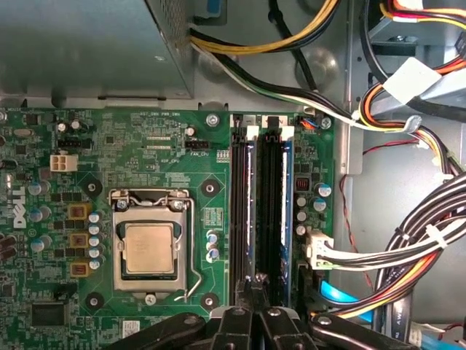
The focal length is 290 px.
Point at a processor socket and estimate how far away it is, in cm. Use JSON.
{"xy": [149, 248], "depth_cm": 18.2}
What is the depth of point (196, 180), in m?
0.19
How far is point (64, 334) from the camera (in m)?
0.19
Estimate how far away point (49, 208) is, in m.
0.18
